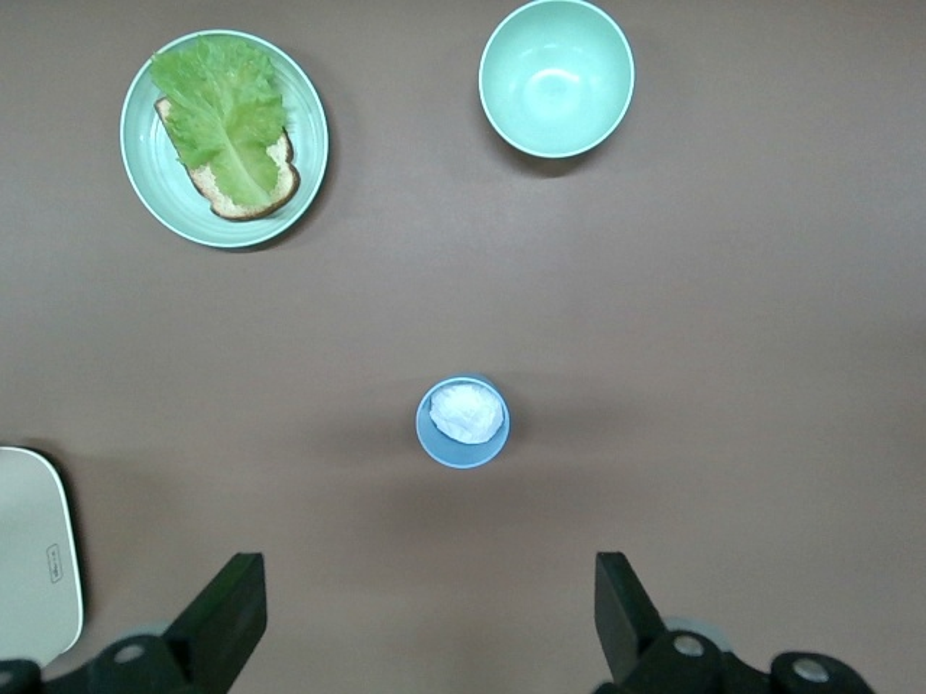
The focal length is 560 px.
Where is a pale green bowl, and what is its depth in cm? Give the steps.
Location: (557, 61)
Endpoints: (479, 78), (634, 78)
Size in pixels = 634 − 479 = 155 px
Real size ≈ 13.6 cm
Depth = focal length × real size ÷ size in pixels = 560 × 13.6 ÷ 155 = 49.1 cm
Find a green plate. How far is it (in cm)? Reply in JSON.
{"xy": [162, 184], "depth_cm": 54.6}
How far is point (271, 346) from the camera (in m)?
0.574
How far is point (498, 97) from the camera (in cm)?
51.9
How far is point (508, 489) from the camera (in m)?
0.585
